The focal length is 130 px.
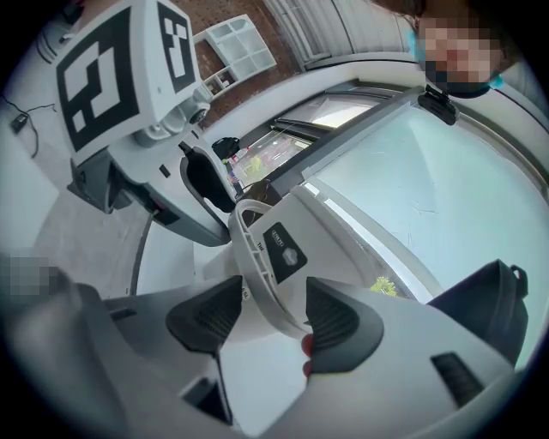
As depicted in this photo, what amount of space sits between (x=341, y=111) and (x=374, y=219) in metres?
1.31

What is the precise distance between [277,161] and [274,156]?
90 millimetres

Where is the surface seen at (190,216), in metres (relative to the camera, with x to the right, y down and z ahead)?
(-0.065, 0.001, 0.091)

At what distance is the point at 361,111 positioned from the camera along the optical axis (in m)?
0.88

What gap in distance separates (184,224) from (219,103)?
8.547ft

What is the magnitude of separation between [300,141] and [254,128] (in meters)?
0.66

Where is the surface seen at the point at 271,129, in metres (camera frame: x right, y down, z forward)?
(-0.028, -0.950, 1.261)

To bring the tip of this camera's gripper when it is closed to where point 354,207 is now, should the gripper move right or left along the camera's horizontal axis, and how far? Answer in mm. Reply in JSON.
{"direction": "right", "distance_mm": 330}

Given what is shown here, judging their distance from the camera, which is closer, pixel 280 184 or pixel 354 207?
pixel 354 207

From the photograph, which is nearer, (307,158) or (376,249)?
(376,249)

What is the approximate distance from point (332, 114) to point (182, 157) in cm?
162.8

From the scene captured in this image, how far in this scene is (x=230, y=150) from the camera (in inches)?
44.47

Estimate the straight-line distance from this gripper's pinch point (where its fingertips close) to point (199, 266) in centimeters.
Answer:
14.1

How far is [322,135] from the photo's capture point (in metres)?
0.70

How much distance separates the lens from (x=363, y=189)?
485 mm

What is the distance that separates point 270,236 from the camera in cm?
15.7

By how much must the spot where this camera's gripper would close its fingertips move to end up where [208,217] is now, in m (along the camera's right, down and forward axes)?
(-0.051, -0.052, 0.002)

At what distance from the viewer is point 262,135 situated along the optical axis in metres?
1.29

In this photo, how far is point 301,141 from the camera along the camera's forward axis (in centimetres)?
89.1

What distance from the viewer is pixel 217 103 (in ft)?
5.43

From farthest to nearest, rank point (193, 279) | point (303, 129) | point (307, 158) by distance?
point (303, 129), point (307, 158), point (193, 279)

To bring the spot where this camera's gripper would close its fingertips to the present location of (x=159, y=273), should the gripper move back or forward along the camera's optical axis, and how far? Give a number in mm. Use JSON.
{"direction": "forward", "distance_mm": 94}

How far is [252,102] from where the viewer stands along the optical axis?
3.419 ft

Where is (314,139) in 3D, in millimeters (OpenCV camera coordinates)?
(261, -496, 748)

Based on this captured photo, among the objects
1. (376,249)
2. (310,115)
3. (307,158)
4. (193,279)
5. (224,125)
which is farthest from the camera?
(310,115)

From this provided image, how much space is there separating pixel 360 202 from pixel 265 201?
1.254 ft

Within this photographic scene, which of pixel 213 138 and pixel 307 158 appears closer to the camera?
pixel 307 158
